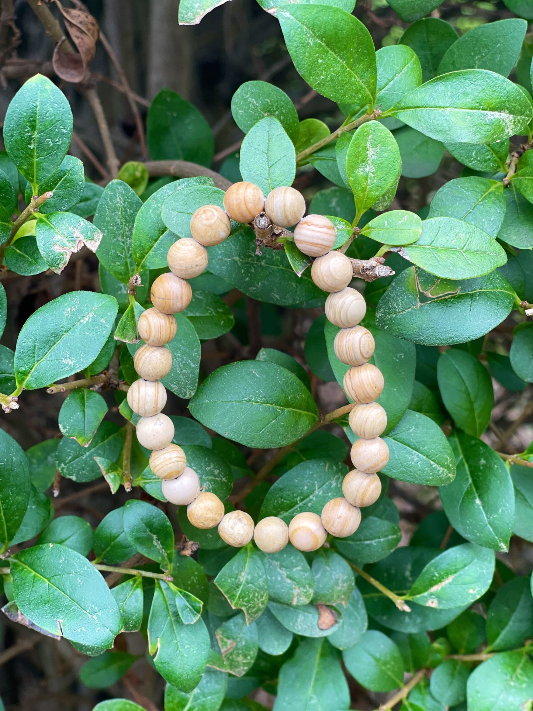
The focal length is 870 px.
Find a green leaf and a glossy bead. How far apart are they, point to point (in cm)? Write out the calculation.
Green leaf: at (438, 300), depth: about 18.5 cm
Glossy bead: at (243, 201), depth: about 17.2 cm
Gap across the image: about 4.5 cm
Depth gap = 18.5 - 17.2 = 1.3 cm
Distance = sqrt(gap across the image^2 + depth gap^2) = sqrt(4.5^2 + 1.3^2) = 4.7 cm
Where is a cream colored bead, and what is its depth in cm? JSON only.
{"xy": [170, 293], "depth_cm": 18.0}
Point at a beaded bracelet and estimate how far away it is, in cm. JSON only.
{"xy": [346, 352], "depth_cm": 18.4}
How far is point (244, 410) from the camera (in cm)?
18.9
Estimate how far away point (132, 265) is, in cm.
19.1
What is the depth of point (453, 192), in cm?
19.1
